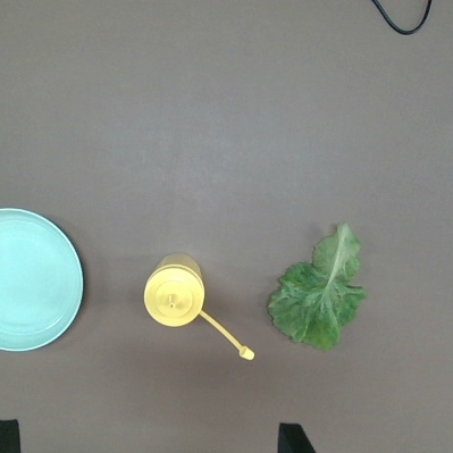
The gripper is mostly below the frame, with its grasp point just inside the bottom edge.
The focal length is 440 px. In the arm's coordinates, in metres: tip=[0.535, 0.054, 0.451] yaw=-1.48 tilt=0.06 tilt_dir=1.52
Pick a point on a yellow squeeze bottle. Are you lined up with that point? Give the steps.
Yellow squeeze bottle: at (174, 290)
Going straight down, the gripper lands at: (184, 303)
Offset right in the image ≈ -0.011 m
Offset up in the image ≈ 0.014 m
Image right, in the arm's axes = (cos(yaw), sin(yaw)) = (cos(-1.48), sin(-1.48)) = (0.091, -0.996)
Image up, in the arm's axes = (-sin(yaw), cos(yaw)) = (0.996, 0.091)
Move = offset right × image right + offset up × image up = -0.011 × (0.091, -0.996) + 0.014 × (0.996, 0.091) = (0.013, 0.012) m
Target = tip + move = (0.535, 0.054) + (0.013, 0.012) = (0.548, 0.066) m
Distance to move = √(0.013² + 0.012²) = 0.018 m
Lined up (within 0.02 m)? 0.018 < 0.02, so yes
